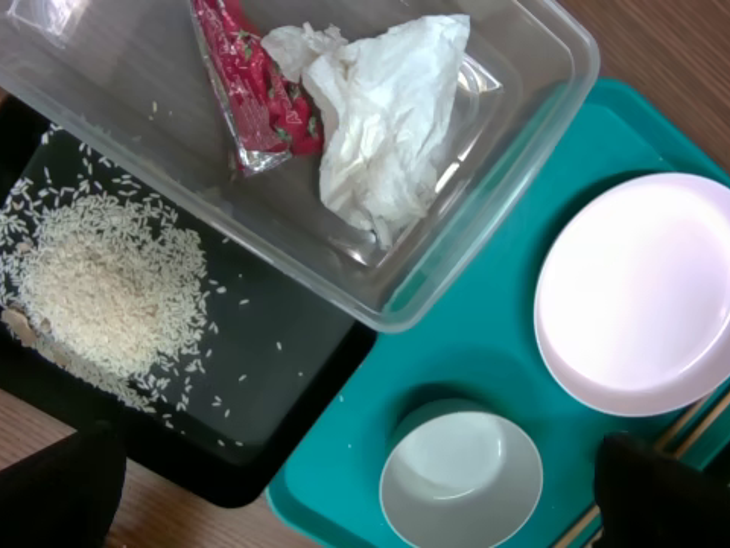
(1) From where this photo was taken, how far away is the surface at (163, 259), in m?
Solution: approx. 0.353 m
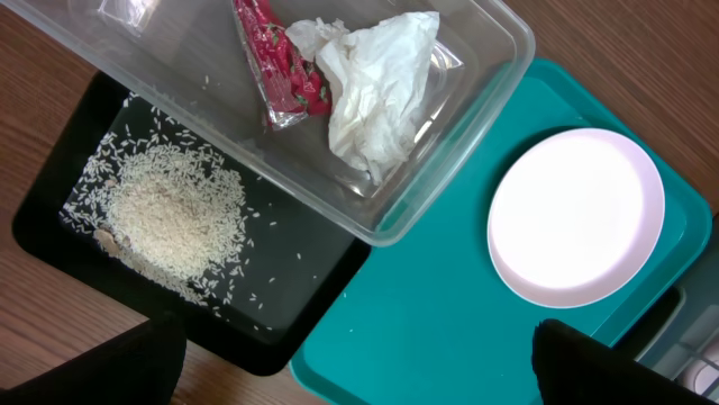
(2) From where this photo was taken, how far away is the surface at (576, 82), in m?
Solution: approx. 0.345 m
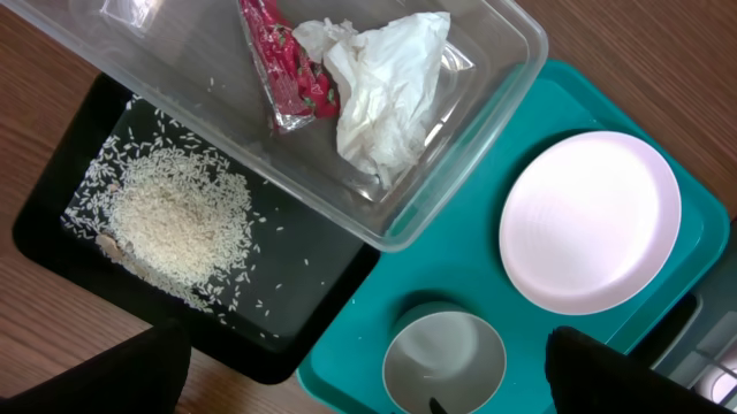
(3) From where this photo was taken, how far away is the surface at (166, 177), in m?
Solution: approx. 0.346 m
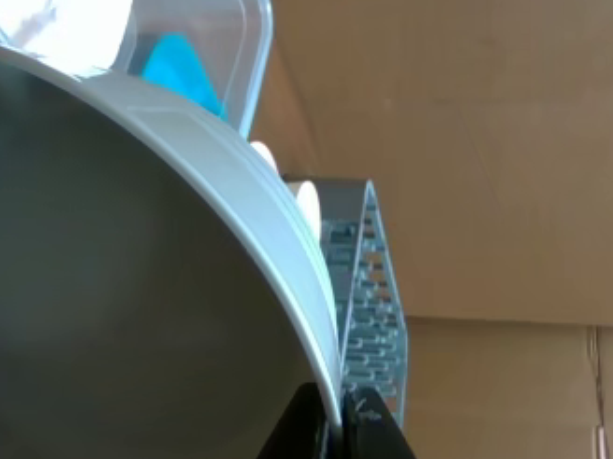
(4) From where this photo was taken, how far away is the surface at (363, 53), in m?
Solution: approx. 0.693 m
